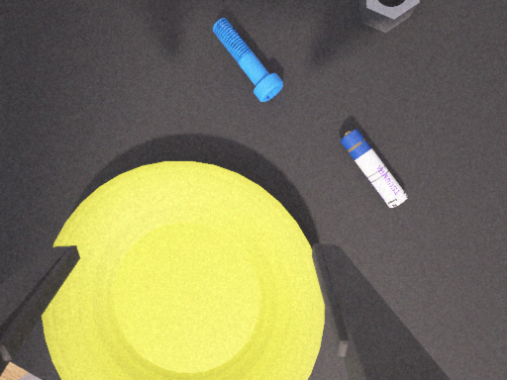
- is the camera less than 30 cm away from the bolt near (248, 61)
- Yes
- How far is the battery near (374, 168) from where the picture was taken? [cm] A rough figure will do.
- 17 cm
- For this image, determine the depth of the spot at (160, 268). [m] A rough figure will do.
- 0.18 m
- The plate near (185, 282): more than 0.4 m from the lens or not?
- No
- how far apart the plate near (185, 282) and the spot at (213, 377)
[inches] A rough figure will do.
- 2 in
